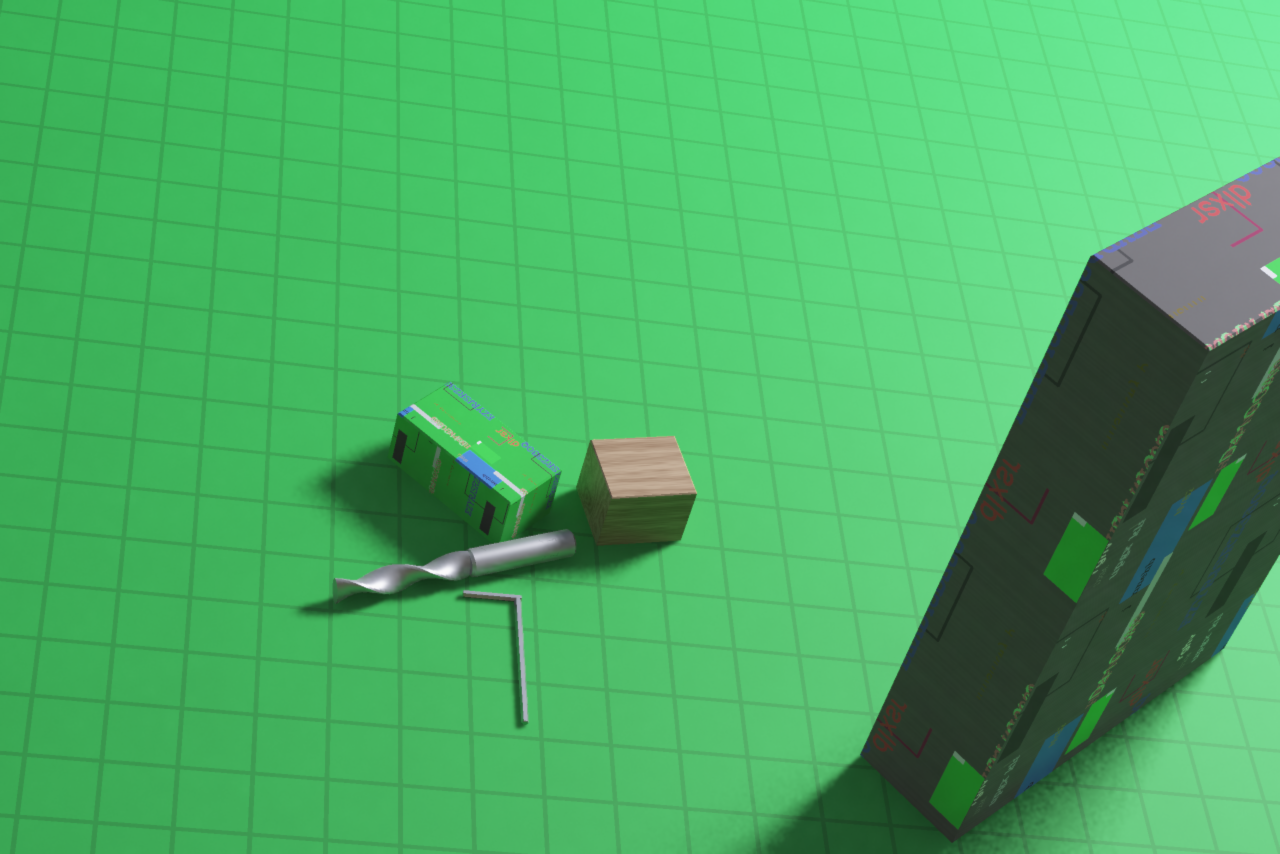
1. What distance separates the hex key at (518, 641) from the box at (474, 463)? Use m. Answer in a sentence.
I'd say 0.082 m.
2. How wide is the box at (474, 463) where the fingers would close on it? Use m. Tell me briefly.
Close to 0.043 m.
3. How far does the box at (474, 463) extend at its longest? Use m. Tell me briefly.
Looks like 0.075 m.
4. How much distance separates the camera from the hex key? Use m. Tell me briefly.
Depth: 1.070 m.
